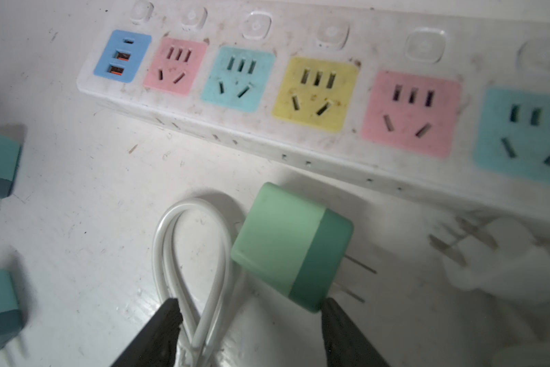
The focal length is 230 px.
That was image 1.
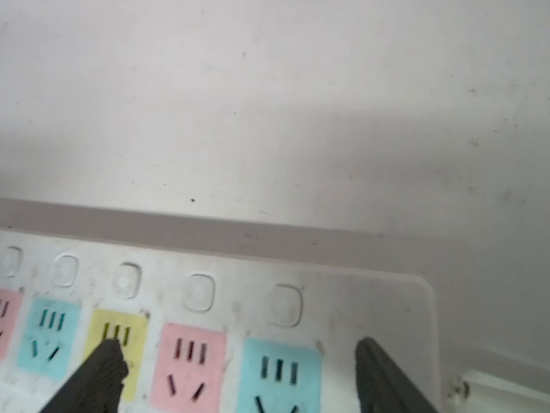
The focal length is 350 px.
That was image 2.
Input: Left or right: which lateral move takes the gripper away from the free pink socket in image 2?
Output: right
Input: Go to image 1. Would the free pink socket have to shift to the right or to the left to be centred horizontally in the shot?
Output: left
